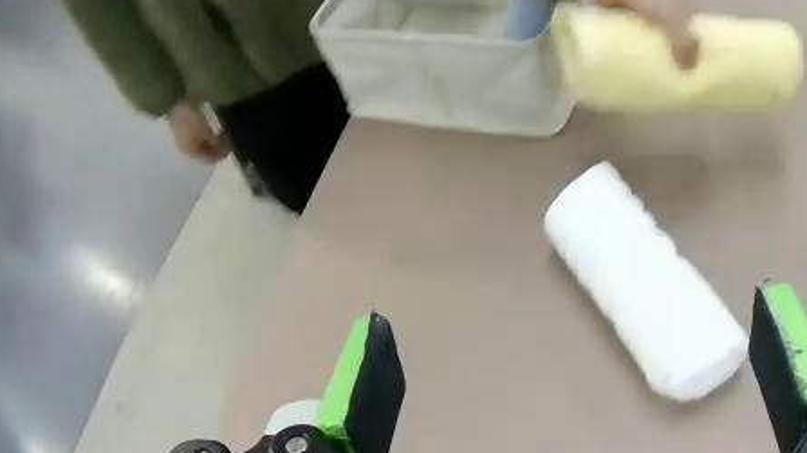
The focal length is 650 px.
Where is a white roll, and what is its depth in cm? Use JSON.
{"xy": [643, 277], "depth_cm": 52.1}
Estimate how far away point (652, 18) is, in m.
0.543
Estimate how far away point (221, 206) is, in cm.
192.1
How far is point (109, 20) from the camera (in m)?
0.719
